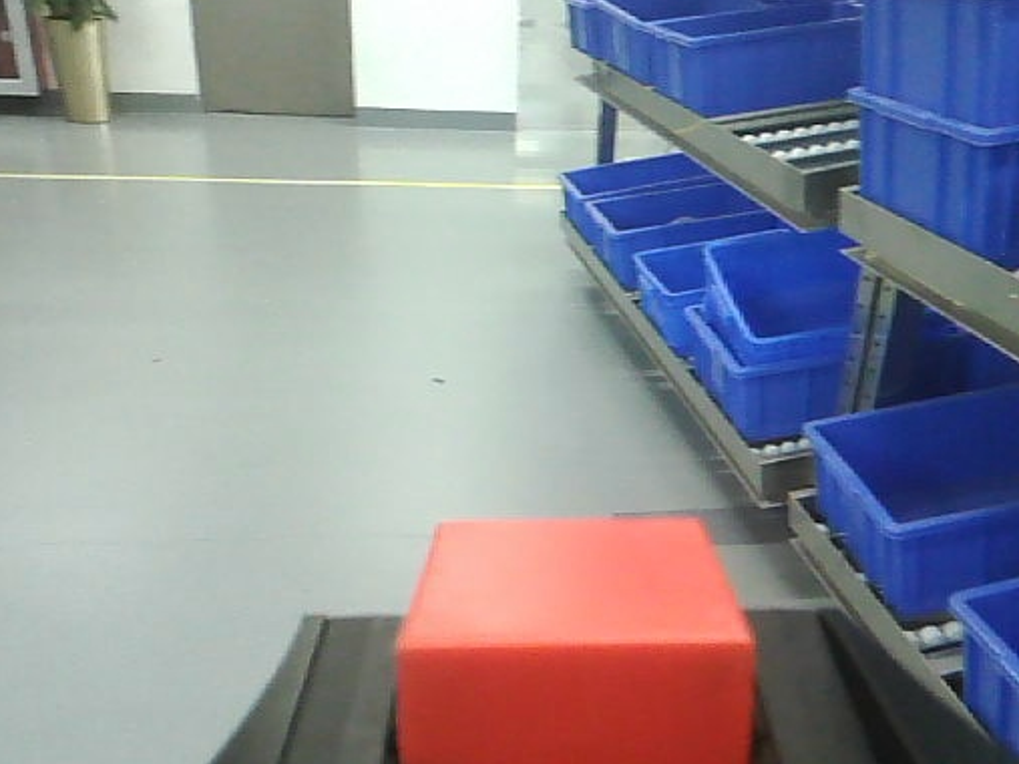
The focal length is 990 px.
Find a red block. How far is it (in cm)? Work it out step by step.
Pixel: (577, 654)
Endpoints: (398, 722), (750, 722)
Span in pixels = 750 − 398 = 352 px
Actual span ≈ 3.3 cm
Depth = focal length × actual span ÷ span in pixels = 990 × 3.3 ÷ 352 = 9.3 cm
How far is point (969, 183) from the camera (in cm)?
118.3
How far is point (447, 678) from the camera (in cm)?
8.9
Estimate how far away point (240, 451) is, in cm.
216.6
